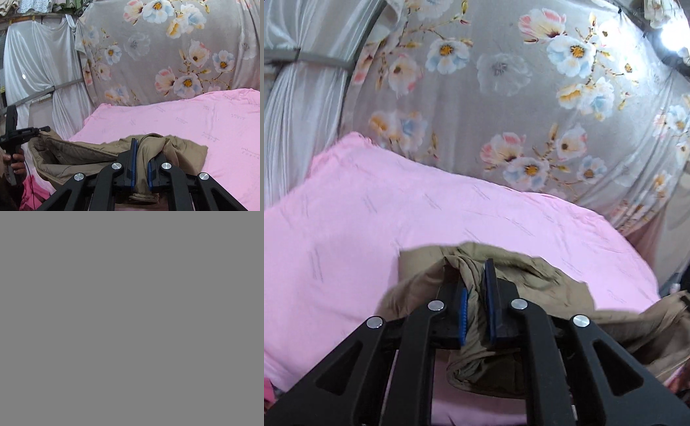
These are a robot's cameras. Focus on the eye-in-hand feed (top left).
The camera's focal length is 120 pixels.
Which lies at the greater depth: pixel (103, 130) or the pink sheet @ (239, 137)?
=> It's pixel (103, 130).
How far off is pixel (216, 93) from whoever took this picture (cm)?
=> Around 70.6 cm.
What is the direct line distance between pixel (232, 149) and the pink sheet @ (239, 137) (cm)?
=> It's about 7.8 cm.
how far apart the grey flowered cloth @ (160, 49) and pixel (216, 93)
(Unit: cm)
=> They're about 50.3 cm apart.
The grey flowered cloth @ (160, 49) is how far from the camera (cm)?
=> Its depth is about 76.9 cm.
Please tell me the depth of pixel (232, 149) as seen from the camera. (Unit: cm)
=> Pixel (232, 149) sits about 28.7 cm away.
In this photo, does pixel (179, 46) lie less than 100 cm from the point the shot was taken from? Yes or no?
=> Yes.
